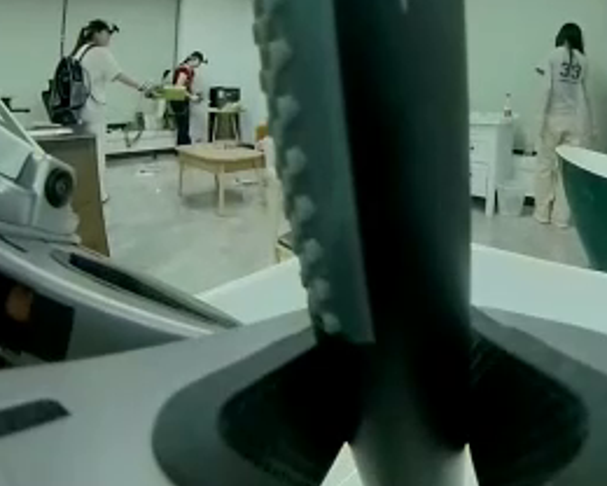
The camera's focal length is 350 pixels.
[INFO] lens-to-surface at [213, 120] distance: 5.09 m
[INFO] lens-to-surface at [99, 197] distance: 1.73 m
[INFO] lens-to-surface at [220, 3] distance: 4.98 m
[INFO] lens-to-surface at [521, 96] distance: 2.59 m
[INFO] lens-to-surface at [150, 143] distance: 5.34 m
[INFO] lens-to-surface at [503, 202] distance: 2.57 m
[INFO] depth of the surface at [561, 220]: 2.24 m
